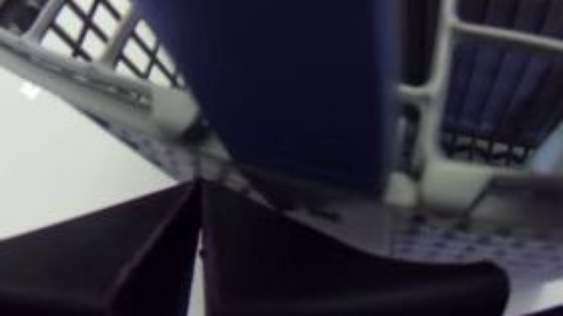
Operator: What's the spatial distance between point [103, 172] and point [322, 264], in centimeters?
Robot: Approximately 17.0 cm.
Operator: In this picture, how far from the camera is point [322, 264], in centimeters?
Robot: 5.5 cm.
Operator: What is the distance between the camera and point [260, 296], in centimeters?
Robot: The camera is 4.4 cm from point [260, 296].
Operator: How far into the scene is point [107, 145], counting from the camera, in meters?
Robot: The camera is 0.206 m from point [107, 145].
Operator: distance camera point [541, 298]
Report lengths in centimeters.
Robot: About 14.3 cm.
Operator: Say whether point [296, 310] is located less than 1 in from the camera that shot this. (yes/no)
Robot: No
